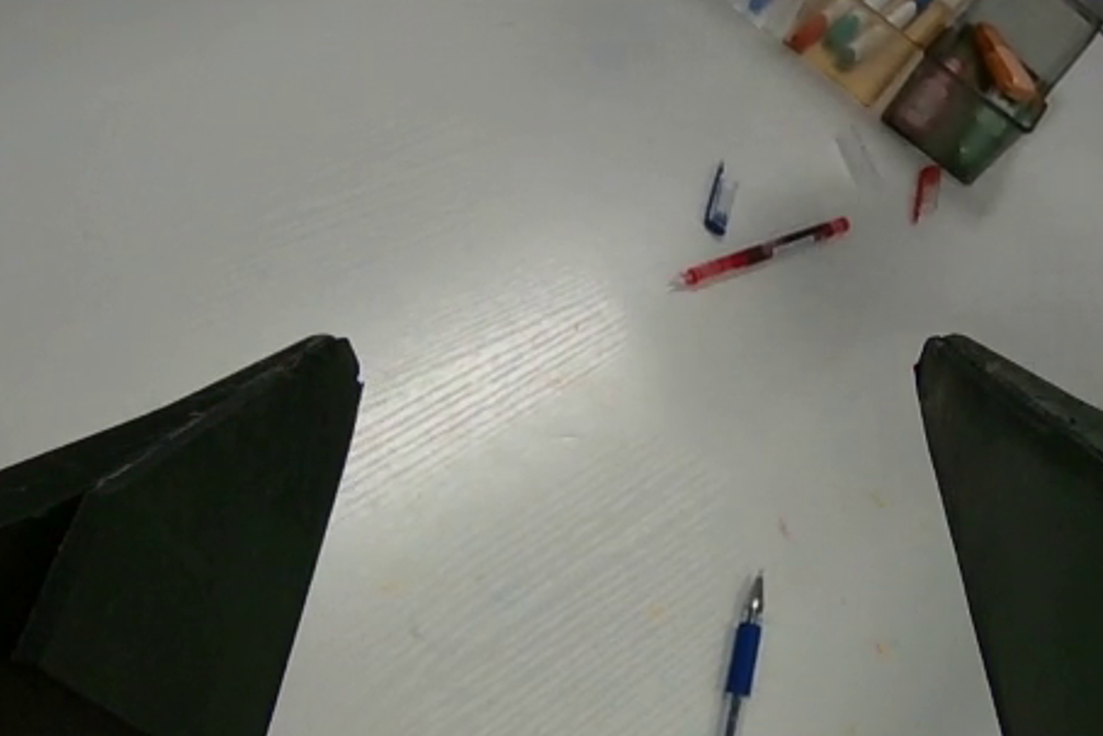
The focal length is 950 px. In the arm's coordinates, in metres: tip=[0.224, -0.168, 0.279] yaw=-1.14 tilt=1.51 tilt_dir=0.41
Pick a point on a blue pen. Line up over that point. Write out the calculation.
Blue pen: at (749, 635)
Spot straight below the gripper: (438, 683)
Offset right in the picture ≈ 0.126 m
Offset up in the picture ≈ 0.026 m
Picture right, in the arm's axes = (cos(yaw), sin(yaw)) = (cos(-1.14), sin(-1.14)) = (0.418, -0.909)
Picture up, in the arm's axes = (-sin(yaw), cos(yaw)) = (0.909, 0.418)
Move = offset right × picture right + offset up × picture up = 0.126 × (0.418, -0.909) + 0.026 × (0.909, 0.418) = (0.076, -0.104) m
Goal = tip + move = (0.224, -0.168) + (0.076, -0.104) = (0.300, -0.272) m
Length of the move = √(0.076² + (-0.104)²) = 0.129 m
Lined up already (within 0.02 m)? 0.129 ≥ 0.02, so no
